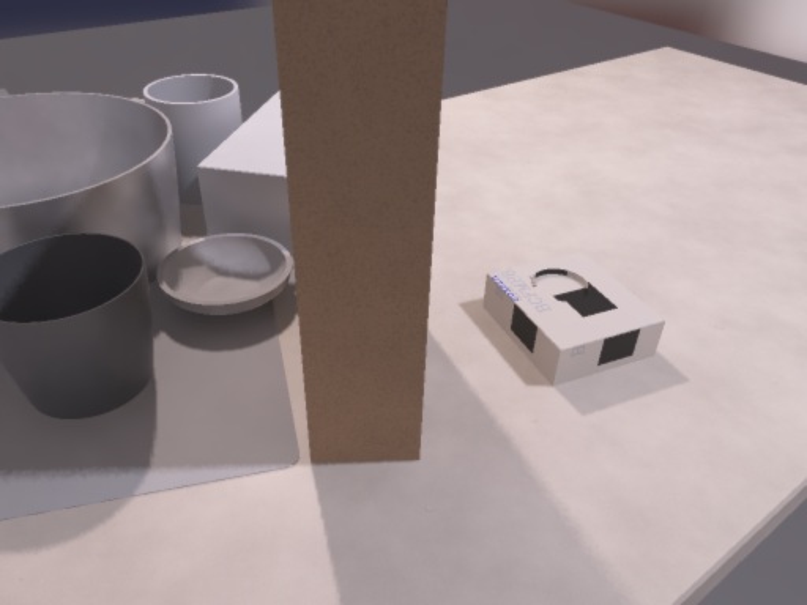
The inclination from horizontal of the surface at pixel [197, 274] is 28°.
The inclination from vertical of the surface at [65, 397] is 9°.
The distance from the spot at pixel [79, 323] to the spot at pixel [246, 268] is 16.6 cm.
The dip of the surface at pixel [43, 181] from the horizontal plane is 83°.
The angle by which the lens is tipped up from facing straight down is 54°.
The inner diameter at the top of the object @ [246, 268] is 8.1 cm.
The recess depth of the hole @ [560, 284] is 0.5 cm.
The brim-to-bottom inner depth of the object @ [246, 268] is 2.0 cm.
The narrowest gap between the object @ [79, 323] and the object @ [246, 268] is 2.4 cm.
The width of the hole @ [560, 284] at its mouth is 3.8 cm.
